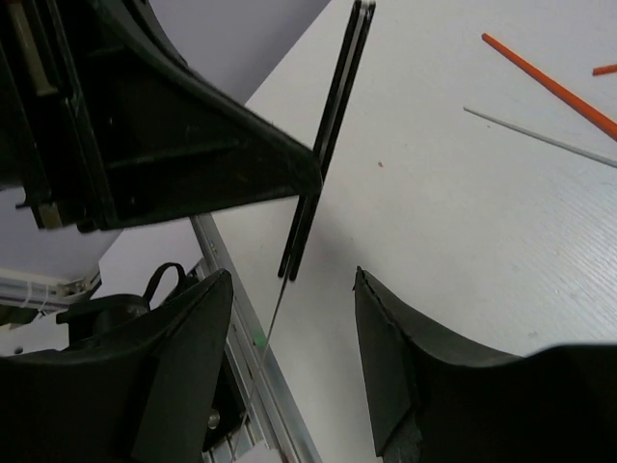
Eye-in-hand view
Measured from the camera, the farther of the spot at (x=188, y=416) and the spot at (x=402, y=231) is the spot at (x=402, y=231).
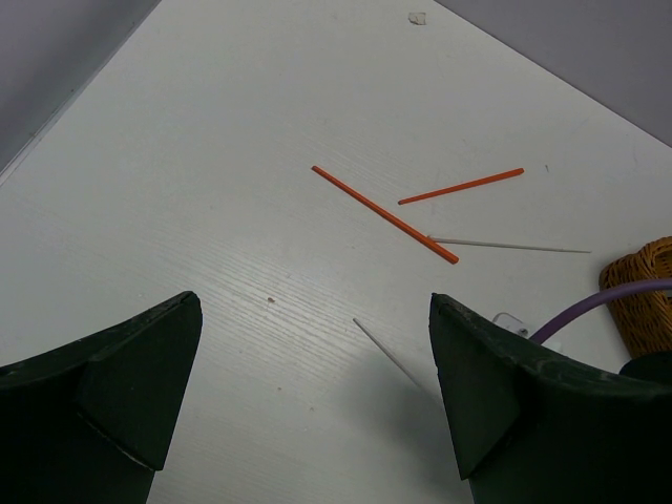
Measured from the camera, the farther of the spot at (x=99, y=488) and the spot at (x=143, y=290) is the spot at (x=143, y=290).
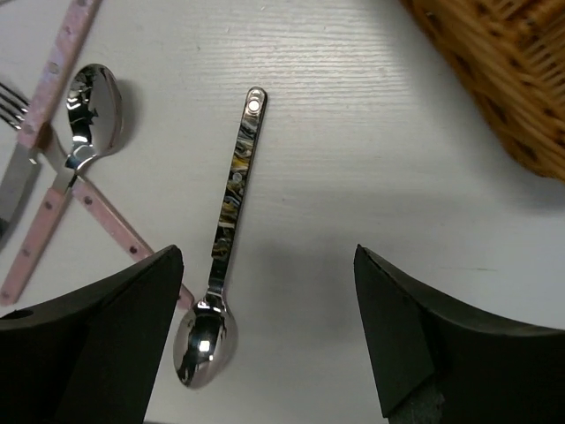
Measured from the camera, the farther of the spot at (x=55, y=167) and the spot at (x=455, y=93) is the spot at (x=55, y=167).
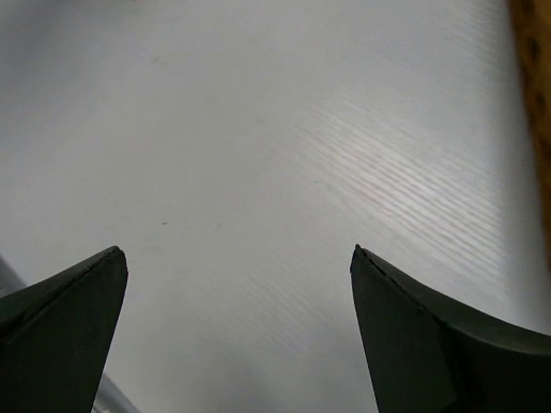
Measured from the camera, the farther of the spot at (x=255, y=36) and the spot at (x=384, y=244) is the spot at (x=255, y=36).
